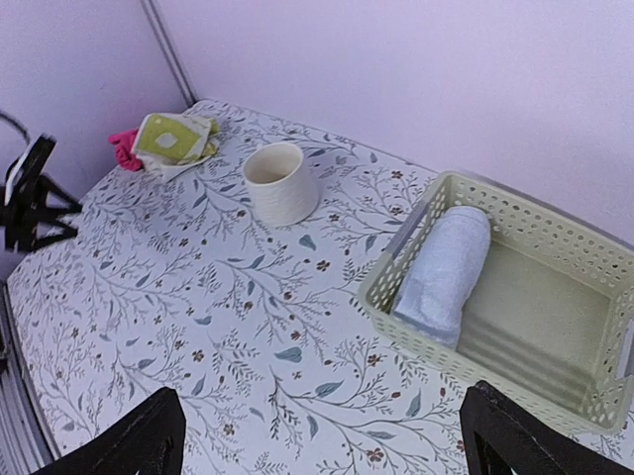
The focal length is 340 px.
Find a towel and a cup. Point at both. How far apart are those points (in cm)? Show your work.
Towel: at (441, 279), depth ~ 33.0 cm
Cup: at (282, 188), depth ~ 43.7 cm
Offset across the image ~ 20.3 cm
Depth offset = 43.7 - 33.0 = 10.7 cm
Distance = sqrt(offset across the image**2 + depth offset**2) = sqrt(20.3**2 + 10.7**2) = 22.9 cm
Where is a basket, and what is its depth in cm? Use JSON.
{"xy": [549, 309], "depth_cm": 33.6}
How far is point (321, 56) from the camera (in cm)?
48.3
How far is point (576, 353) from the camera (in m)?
0.295
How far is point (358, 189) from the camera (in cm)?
51.2
